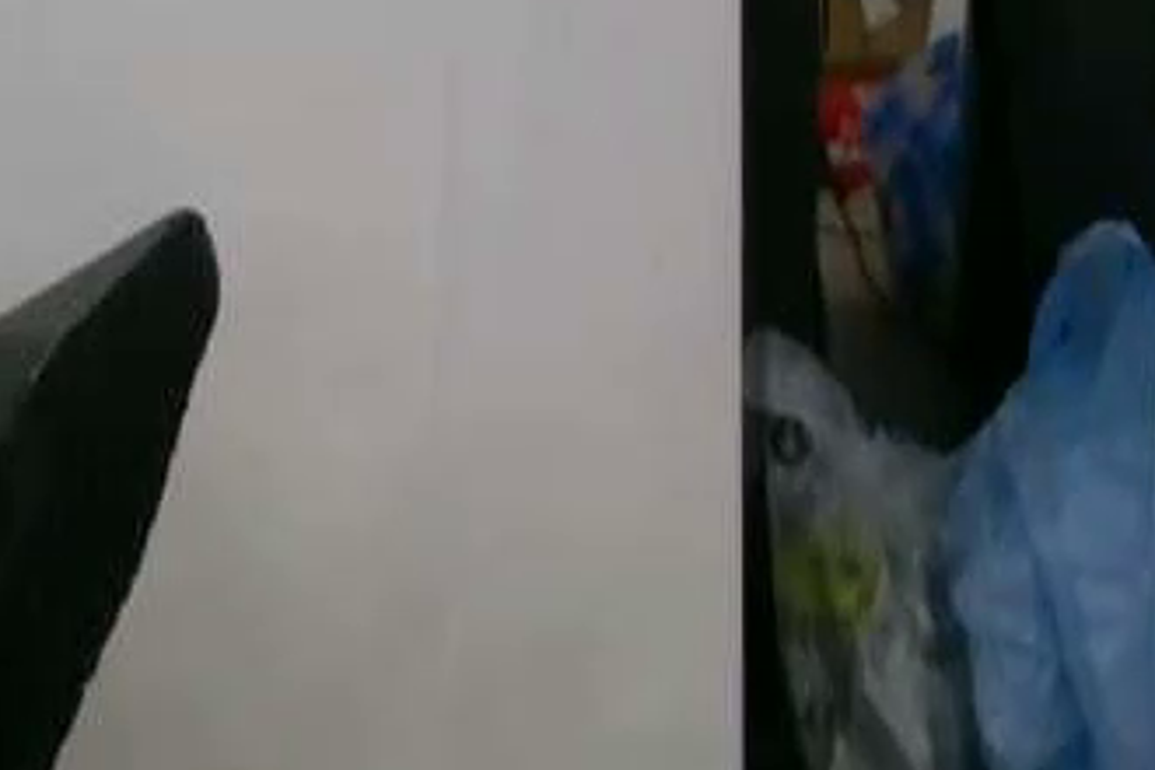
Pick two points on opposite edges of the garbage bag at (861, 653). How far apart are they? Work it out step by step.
Real size: about 9.3 cm
Opposite edges: (788, 664), (940, 642)
Apparent size = sqrt((940 - 788)^2 + (664 - 642)^2) = 154 px
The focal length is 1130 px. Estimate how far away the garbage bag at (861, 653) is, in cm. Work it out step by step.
Distance from the camera = focal length * real size / apparent size = 1130 * 9.3 / 154 = 68.2 cm
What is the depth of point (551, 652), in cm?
47.3
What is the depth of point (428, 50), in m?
0.42
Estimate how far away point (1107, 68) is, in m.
0.81
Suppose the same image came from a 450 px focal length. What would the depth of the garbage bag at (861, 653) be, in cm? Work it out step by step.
Distance from the camera = focal length * real size / apparent size = 450 * 9.3 / 154 = 27.2 cm
